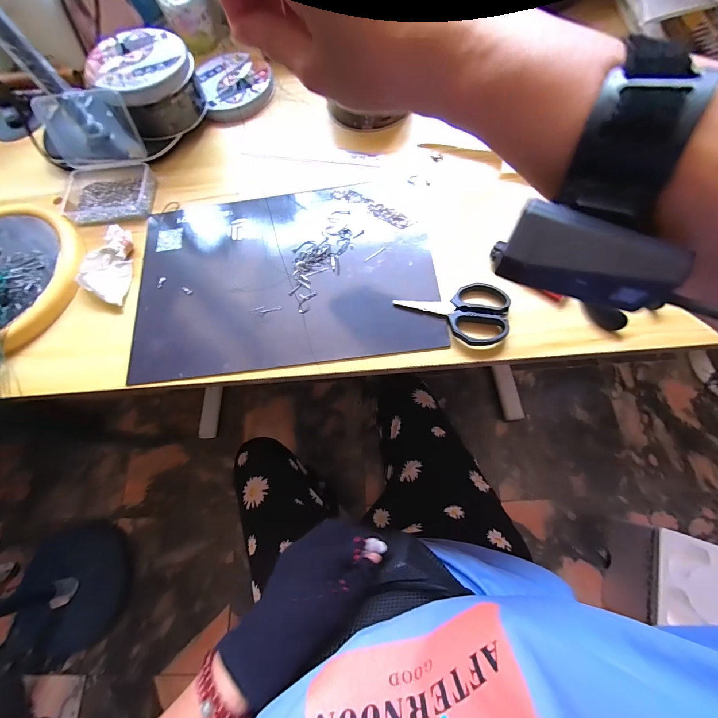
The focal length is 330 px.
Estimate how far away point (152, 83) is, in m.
0.341
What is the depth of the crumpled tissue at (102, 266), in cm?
33.7
